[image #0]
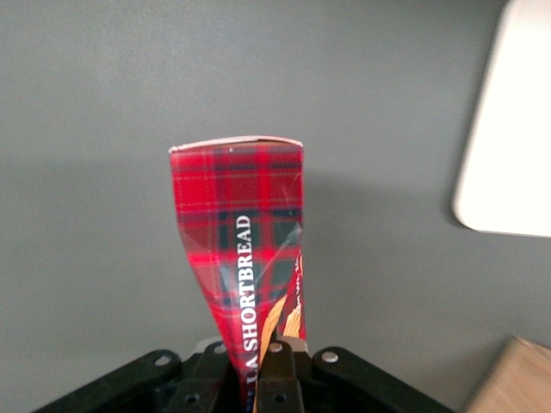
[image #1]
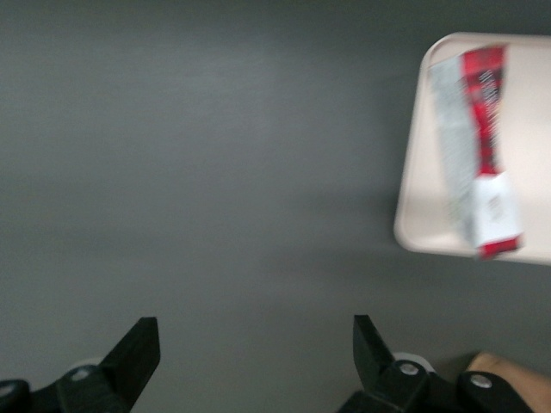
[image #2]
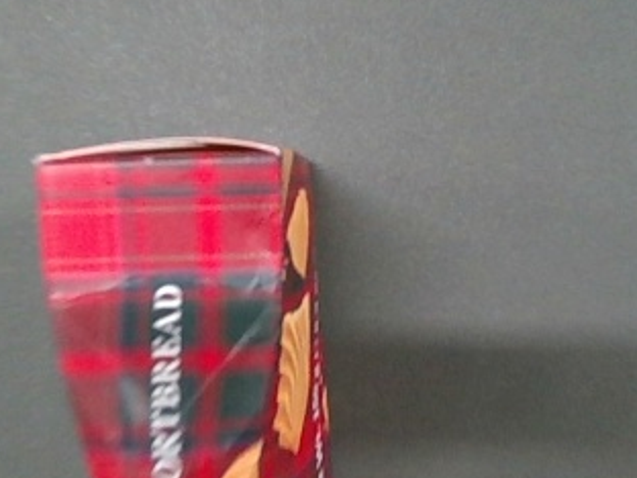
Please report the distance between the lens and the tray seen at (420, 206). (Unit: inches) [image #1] The range from the camera to the tray seen at (420, 206) is 17.3 in.
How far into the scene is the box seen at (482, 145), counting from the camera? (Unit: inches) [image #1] Along the camera's viewing axis, the box seen at (482, 145) is 13.2 in out.
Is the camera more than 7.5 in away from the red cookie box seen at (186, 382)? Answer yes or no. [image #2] no
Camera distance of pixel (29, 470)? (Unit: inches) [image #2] The distance between the lens and pixel (29, 470) is 9.1 in.
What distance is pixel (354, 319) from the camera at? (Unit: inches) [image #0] The depth of pixel (354, 319) is 17.1 in.
